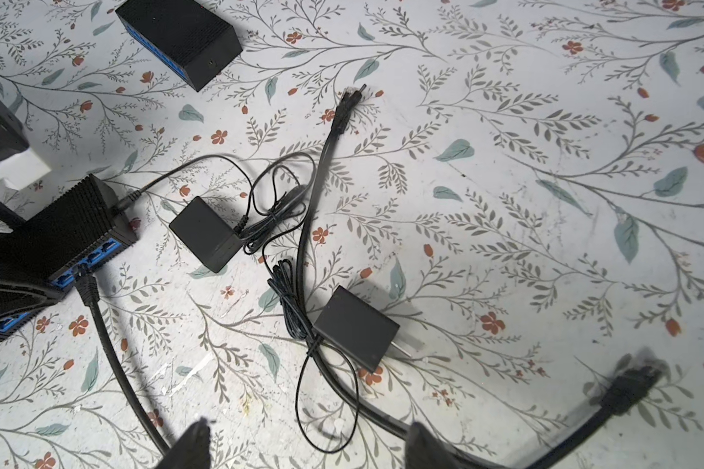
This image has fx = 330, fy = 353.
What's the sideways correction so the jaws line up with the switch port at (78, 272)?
left 18.9cm
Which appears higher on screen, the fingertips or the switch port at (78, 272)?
the switch port at (78, 272)
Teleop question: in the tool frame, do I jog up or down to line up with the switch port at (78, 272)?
down
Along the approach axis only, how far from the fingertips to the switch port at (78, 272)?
around 18.0cm
